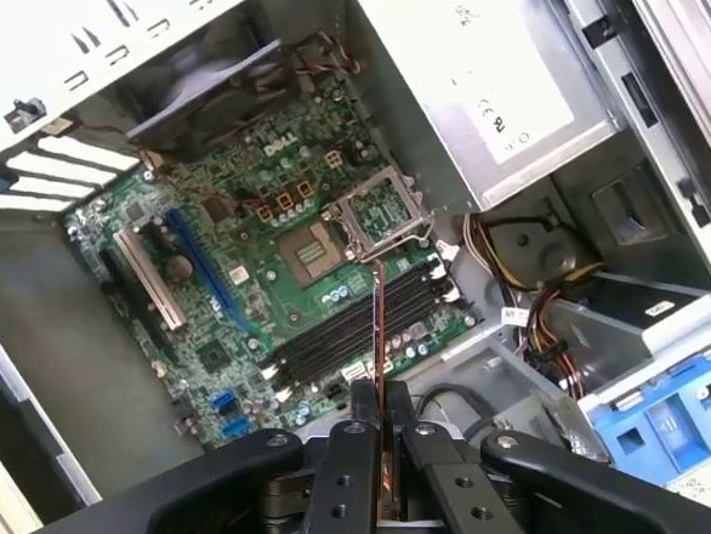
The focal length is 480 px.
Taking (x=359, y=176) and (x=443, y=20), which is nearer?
(x=443, y=20)

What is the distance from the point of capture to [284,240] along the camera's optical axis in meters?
0.374

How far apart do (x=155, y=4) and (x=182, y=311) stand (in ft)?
0.789

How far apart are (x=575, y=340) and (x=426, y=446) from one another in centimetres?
27.1

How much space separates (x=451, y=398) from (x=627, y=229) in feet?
0.705

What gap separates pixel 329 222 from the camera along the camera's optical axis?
0.375m

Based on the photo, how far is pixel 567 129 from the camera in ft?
0.758

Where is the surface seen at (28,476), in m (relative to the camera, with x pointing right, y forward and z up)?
(-0.159, 0.227, -0.102)

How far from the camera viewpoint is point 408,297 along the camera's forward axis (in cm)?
37.5

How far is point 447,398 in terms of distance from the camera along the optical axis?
0.402 m

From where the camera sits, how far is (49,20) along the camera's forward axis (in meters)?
0.366

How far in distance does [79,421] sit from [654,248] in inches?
13.88

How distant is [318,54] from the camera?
0.317 metres

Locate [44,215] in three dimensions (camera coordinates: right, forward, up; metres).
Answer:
(-0.236, 0.356, 0.039)

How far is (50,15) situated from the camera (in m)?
0.366

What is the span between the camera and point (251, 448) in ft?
0.344

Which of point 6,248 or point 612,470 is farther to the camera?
point 6,248

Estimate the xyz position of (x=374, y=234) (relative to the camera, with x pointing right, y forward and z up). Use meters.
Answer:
(0.015, 0.375, 0.025)

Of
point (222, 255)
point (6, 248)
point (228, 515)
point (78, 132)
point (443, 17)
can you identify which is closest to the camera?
point (228, 515)

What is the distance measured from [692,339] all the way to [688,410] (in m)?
0.034

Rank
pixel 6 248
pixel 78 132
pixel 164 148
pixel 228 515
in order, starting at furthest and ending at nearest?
1. pixel 6 248
2. pixel 164 148
3. pixel 78 132
4. pixel 228 515

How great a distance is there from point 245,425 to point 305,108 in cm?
25.5

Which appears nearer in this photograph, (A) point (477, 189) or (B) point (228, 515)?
(B) point (228, 515)
